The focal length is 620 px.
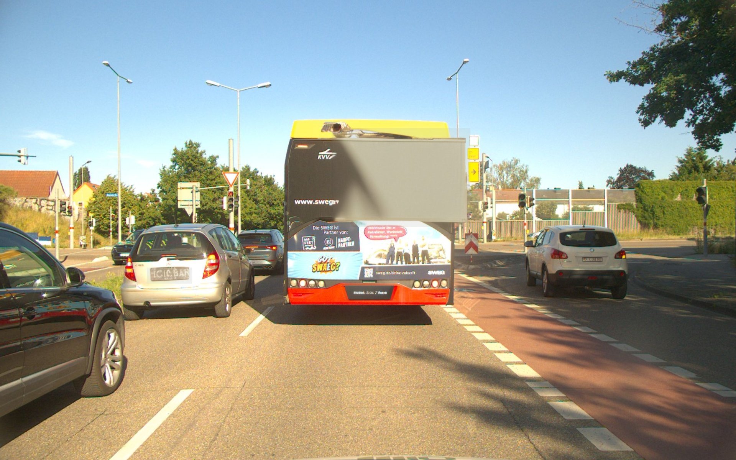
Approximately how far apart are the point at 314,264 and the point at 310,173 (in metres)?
1.27

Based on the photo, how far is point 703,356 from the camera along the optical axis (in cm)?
765

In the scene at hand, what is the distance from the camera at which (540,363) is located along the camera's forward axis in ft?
22.9

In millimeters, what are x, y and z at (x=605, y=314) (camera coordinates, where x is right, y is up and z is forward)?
(4246, -1534, 11358)

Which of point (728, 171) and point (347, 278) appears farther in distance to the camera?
point (728, 171)

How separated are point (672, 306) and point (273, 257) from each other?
11493 millimetres

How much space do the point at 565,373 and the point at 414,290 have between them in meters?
2.91

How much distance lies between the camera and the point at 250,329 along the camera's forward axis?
932 cm

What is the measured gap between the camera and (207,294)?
10243 millimetres

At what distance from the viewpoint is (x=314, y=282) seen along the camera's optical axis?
355 inches

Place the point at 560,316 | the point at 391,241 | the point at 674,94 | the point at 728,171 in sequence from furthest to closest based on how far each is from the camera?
the point at 728,171 > the point at 674,94 > the point at 560,316 > the point at 391,241

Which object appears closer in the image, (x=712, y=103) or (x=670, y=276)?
(x=712, y=103)

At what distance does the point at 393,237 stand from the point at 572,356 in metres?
3.00

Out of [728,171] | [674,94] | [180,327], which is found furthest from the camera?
[728,171]

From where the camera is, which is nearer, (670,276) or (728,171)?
(670,276)

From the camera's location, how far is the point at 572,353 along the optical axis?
762 centimetres

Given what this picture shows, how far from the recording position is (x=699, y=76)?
13.1 meters

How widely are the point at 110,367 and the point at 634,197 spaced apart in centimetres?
6796

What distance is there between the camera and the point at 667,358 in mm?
7456

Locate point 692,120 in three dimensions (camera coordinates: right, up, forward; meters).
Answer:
(7.53, 2.37, 14.63)

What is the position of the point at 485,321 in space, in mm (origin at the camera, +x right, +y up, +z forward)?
(1817, -1487, 10120)

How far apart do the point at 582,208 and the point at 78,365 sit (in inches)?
2576

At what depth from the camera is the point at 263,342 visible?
8.28m
